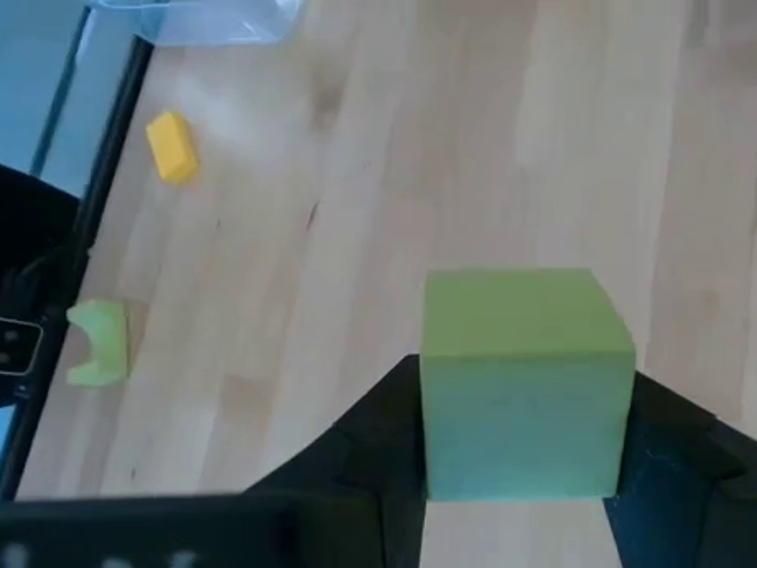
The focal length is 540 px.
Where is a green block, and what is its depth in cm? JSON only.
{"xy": [527, 361], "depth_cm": 8.2}
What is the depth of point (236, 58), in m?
0.46
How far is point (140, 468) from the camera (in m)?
0.40
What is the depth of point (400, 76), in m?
0.39
